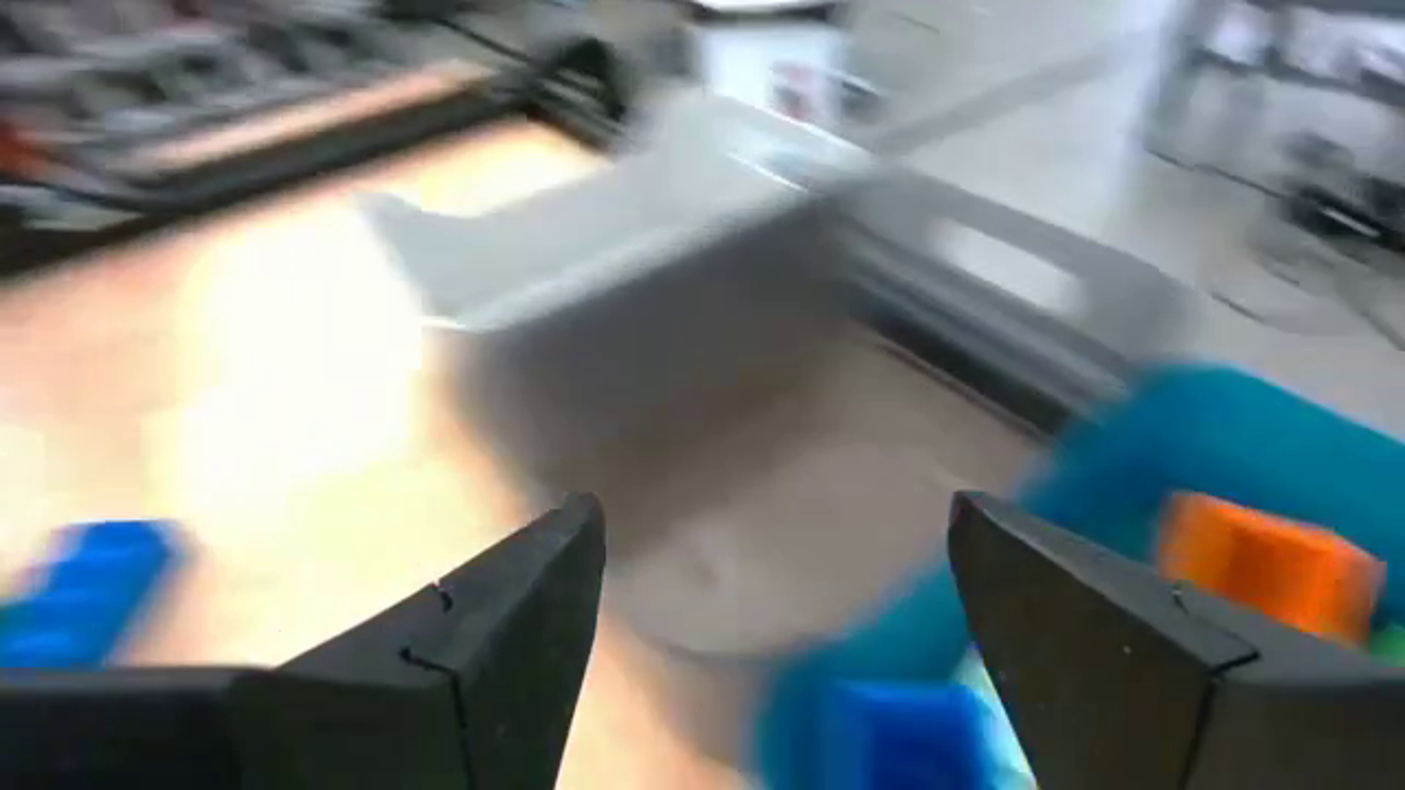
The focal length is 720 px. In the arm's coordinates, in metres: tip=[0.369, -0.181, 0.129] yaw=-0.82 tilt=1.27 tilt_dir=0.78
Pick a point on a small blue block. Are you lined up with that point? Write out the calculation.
Small blue block: at (66, 624)
Spot straight below the gripper: (786, 718)
Gap right in the image ≈ -0.231 m
Gap up in the image ≈ 0.063 m
Image right, in the arm's axes = (cos(yaw), sin(yaw)) = (cos(-0.82), sin(-0.82)) = (0.682, -0.731)
Image up, in the arm's axes = (-sin(yaw), cos(yaw)) = (0.731, 0.682)
Move = gap right * image right + gap up * image up = -0.231 * (0.682, -0.731) + 0.063 * (0.731, 0.682) = (-0.111, 0.212) m
Target = tip + move = (0.369, -0.181) + (-0.111, 0.212) = (0.258, 0.031) m
Length of the move = sqrt((-0.111)^2 + 0.212^2) = 0.239 m
Lined up (within 0.02 m)? 0.239 >= 0.02, so no
